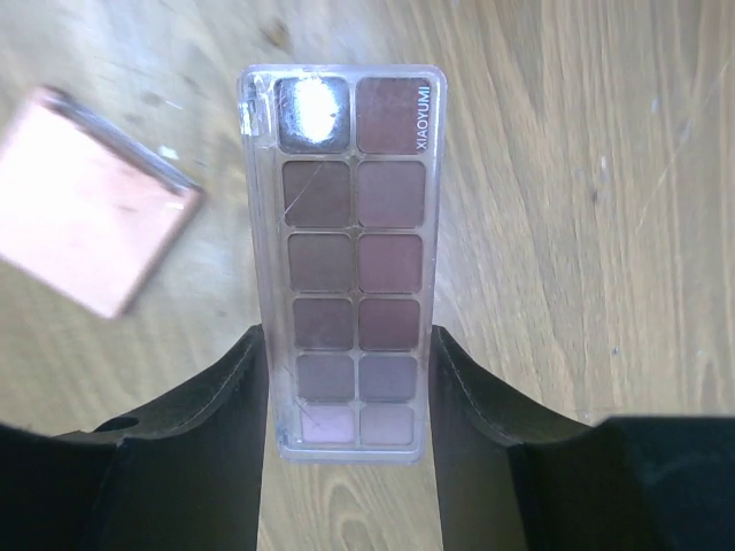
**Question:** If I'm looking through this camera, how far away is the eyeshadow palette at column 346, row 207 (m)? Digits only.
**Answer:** 0.124

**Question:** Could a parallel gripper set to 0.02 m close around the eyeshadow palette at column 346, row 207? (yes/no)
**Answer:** No.

